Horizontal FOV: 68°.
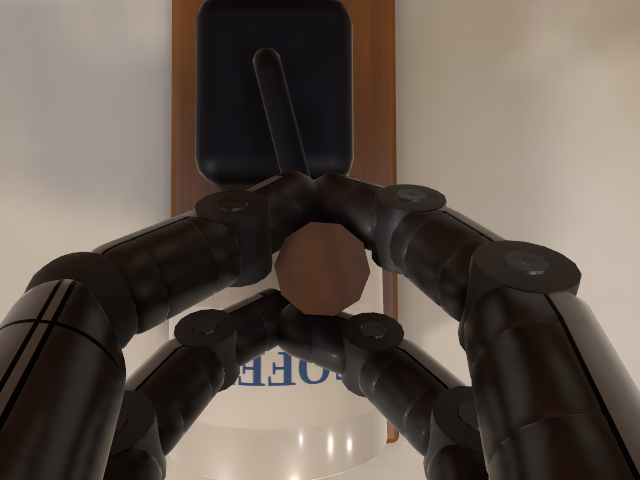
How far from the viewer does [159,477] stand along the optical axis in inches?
3.69

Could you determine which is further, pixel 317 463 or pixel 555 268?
pixel 317 463

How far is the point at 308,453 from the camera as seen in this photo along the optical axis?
0.182m

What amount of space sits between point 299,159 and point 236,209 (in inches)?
2.58

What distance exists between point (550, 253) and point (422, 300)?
9.05 inches

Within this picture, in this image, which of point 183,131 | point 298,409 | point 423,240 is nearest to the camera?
point 423,240

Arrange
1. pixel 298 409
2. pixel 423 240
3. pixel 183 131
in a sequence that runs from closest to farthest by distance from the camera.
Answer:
pixel 423 240 < pixel 298 409 < pixel 183 131

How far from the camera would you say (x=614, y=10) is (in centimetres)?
31.9

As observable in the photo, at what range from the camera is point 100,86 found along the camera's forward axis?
0.310m

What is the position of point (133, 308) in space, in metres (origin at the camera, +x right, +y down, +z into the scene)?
(-0.032, 0.012, 0.082)

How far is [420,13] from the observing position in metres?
0.316

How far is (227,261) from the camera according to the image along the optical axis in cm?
9.5

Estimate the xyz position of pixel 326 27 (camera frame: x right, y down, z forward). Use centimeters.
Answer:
(0.3, -9.0, 20.2)

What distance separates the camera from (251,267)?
102 mm

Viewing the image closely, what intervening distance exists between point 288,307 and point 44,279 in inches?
2.72

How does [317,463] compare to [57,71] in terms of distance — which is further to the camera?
[57,71]

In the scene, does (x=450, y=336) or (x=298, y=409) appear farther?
(x=450, y=336)

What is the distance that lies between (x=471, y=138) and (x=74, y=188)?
259 mm

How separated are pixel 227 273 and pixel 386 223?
1.43 inches

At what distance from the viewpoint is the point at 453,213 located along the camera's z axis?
0.100 m

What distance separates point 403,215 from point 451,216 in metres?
0.010

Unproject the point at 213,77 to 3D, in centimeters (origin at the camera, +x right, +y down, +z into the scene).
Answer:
(-4.5, -6.8, 20.1)

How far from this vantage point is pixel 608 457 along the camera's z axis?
0.047 m
